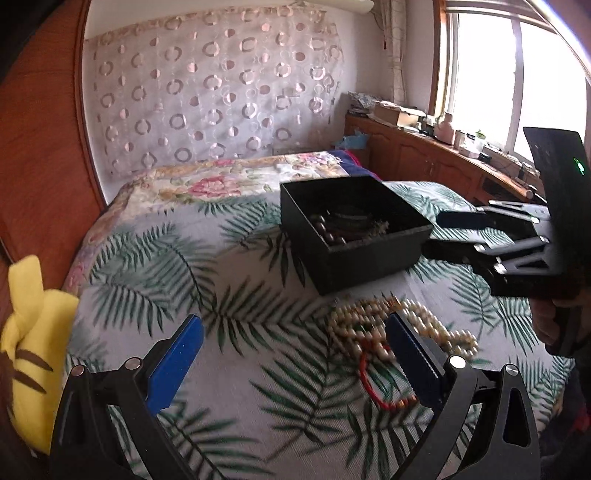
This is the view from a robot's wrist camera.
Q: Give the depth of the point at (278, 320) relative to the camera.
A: Approximately 7.2 inches.
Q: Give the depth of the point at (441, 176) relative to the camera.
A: Approximately 46.8 inches.
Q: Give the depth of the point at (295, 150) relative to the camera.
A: Approximately 79.9 inches.
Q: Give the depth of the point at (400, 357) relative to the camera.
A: Approximately 3.5 inches.
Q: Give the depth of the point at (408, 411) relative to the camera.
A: Approximately 4.7 inches.
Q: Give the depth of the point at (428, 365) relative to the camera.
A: Approximately 2.6 inches.
